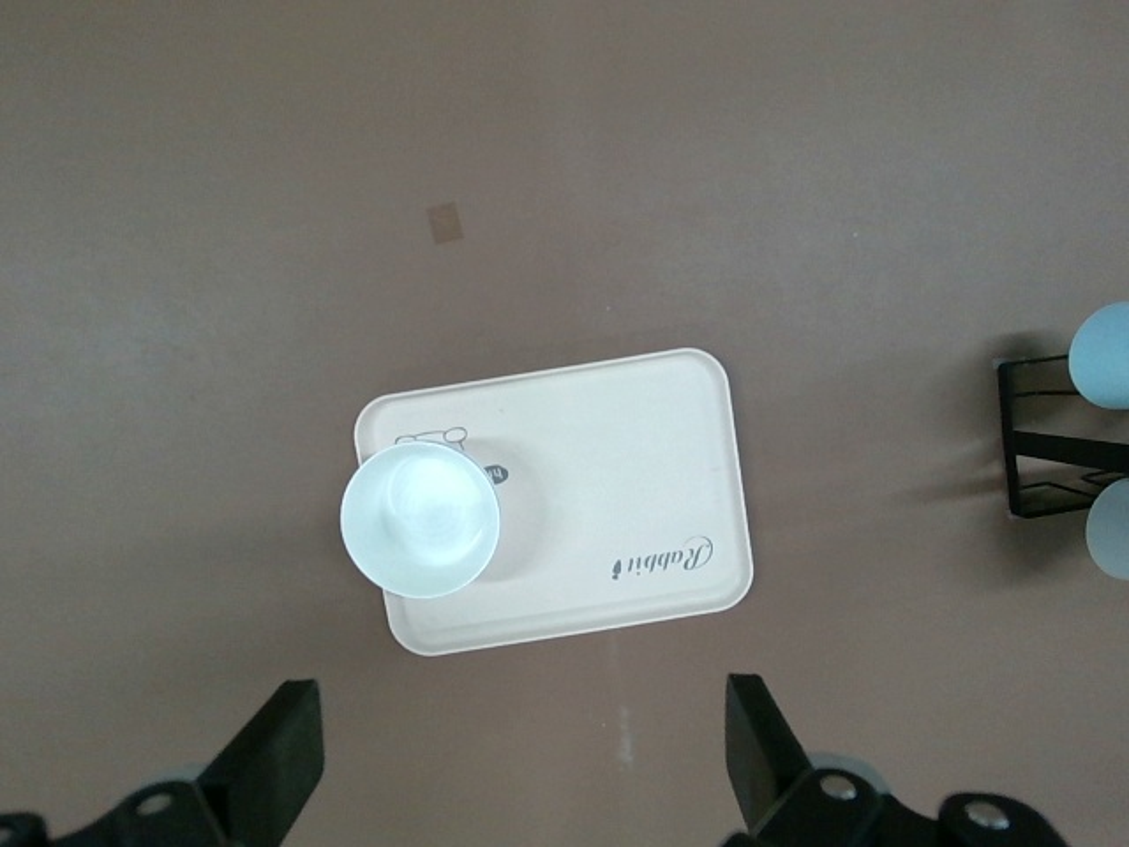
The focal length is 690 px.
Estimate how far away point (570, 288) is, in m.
0.550
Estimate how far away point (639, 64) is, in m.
0.534
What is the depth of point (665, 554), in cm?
56.9
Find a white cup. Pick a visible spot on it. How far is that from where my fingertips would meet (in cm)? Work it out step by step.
Where the fingertips would meet: pixel (527, 689), depth ~ 16.4 cm
White cup: pixel (420, 519), depth ~ 54.8 cm
Ahead = object depth - fingertip depth = 54.8 - 16.4 = 38.4 cm
Right of the fingertips ~ -10.9 cm
Down from the fingertips ~ 0.9 cm
Total distance = sqrt(ahead**2 + right**2 + down**2) = sqrt(38.4**2 + (-10.9)**2 + 0.9**2) = 39.9 cm
